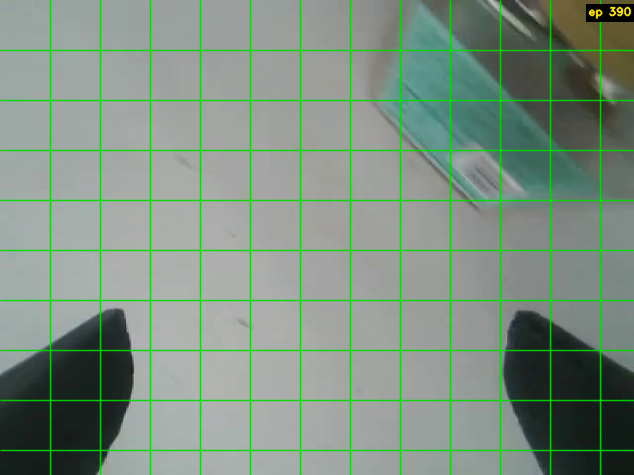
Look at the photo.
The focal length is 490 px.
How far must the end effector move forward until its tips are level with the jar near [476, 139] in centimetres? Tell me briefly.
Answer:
Approx. 6.5 centimeters.
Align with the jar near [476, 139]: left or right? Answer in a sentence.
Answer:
It's right for the jar near [476, 139].
